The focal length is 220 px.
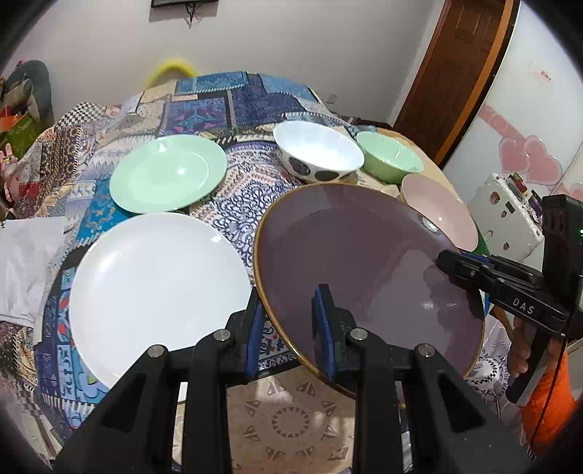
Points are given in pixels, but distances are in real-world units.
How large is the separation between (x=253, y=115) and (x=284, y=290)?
560 mm

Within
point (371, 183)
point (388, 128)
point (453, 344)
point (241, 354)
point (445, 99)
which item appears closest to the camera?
point (241, 354)

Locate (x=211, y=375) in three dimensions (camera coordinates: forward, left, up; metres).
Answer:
(0.056, 0.025, -0.043)

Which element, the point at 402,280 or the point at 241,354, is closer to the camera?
the point at 241,354

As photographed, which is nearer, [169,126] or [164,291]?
[164,291]

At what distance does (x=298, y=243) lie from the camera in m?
0.159

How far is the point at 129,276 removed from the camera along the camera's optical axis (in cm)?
18.2

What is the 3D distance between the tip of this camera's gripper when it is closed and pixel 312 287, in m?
0.015

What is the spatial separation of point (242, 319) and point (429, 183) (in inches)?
14.82

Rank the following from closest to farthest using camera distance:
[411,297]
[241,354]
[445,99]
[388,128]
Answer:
1. [241,354]
2. [411,297]
3. [445,99]
4. [388,128]

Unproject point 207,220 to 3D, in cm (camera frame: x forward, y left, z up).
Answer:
(25.0, 9.9, 1.8)

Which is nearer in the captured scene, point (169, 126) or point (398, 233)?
point (398, 233)

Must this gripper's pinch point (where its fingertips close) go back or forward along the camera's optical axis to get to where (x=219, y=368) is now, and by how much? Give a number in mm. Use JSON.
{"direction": "back", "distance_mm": 69}

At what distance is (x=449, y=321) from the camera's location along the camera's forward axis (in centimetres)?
13.7

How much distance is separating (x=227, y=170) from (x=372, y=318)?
0.891 ft

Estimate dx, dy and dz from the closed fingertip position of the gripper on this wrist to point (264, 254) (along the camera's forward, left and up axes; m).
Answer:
(0.008, 0.017, 0.023)

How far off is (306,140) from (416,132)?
2.059 m

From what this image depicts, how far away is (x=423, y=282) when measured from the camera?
6.55 inches

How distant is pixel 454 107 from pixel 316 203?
2.106 m

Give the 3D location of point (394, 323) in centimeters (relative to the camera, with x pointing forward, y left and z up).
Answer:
(13.6, -7.1, -6.1)

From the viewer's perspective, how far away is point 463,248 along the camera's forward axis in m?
0.269

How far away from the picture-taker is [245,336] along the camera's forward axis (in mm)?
80

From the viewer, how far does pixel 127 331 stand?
5.91 inches

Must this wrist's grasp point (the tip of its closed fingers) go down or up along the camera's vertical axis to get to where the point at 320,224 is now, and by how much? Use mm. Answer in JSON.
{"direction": "up", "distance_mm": 44}

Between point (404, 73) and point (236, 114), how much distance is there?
6.855ft

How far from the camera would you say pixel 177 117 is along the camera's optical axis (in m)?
0.516

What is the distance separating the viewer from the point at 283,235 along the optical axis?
15.6 centimetres
